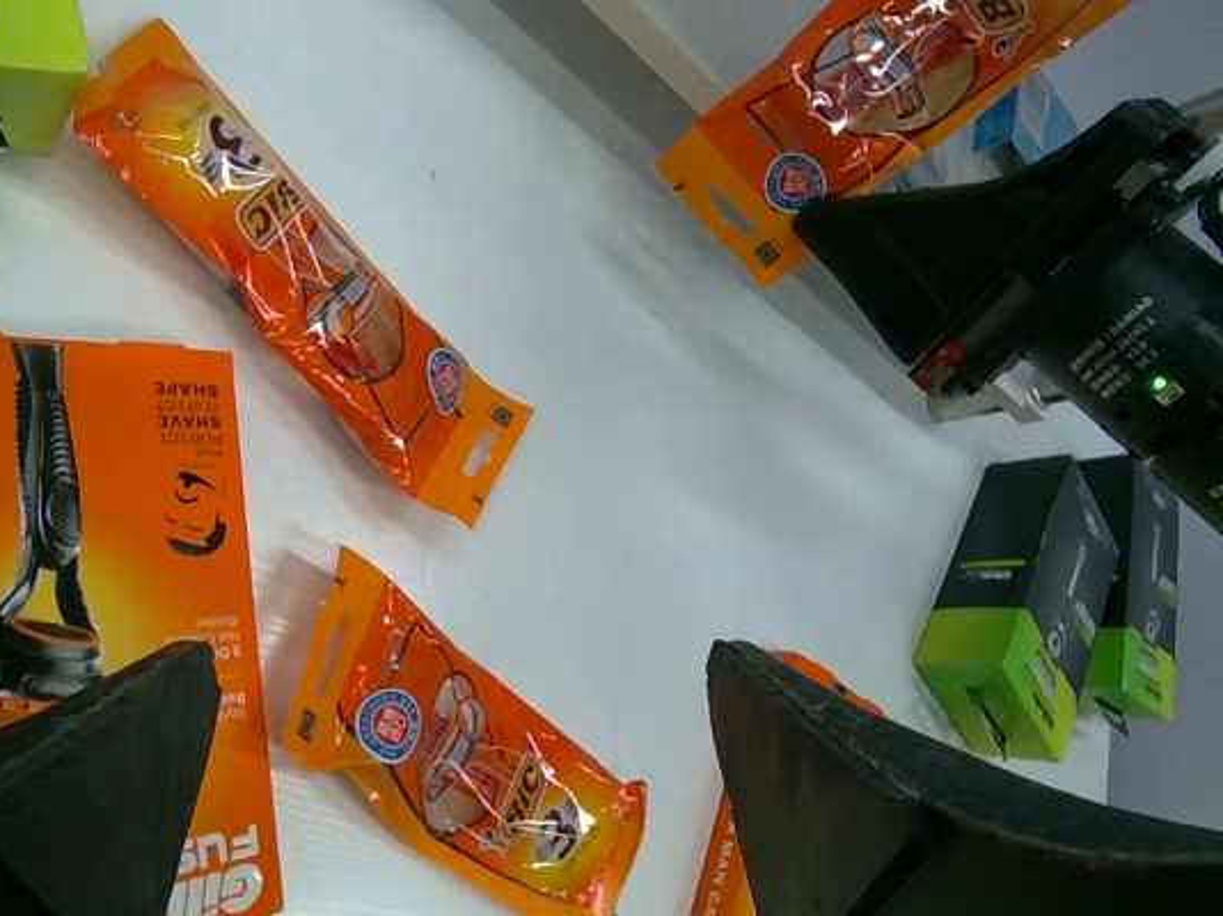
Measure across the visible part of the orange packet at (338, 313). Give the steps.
Physical size ≈ 17.9 cm
Opposite edges: (103, 65), (495, 479)
Apparent size = √((495 − 103)² + (479 − 65)²) = 570 px
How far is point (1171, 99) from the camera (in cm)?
64.9
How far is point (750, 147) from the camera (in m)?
0.345
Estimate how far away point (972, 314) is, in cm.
30.5
